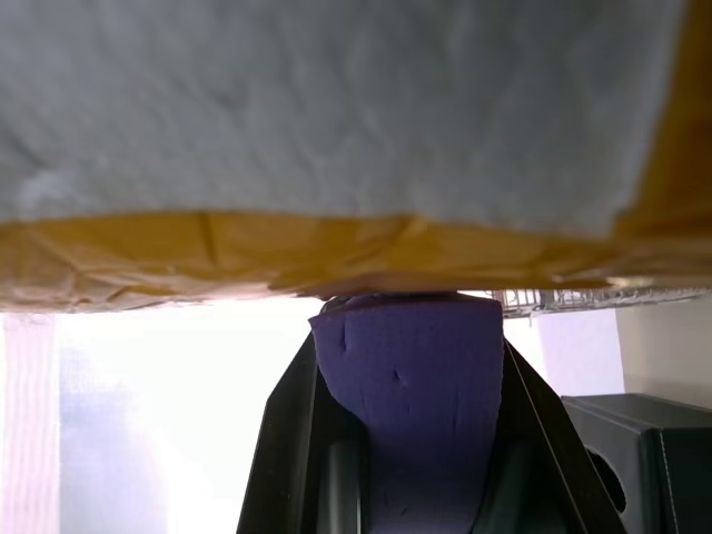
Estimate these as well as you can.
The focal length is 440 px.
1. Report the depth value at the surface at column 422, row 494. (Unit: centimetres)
That's 6.8 centimetres.
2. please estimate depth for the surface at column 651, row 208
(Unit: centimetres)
About 5.5 centimetres.
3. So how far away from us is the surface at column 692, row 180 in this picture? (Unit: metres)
The depth is 0.051 metres.
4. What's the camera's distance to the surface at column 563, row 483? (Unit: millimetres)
Close to 61 millimetres.
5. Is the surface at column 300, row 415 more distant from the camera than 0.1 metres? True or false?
False.
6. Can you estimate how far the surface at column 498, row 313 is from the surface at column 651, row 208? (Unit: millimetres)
They're about 23 millimetres apart.
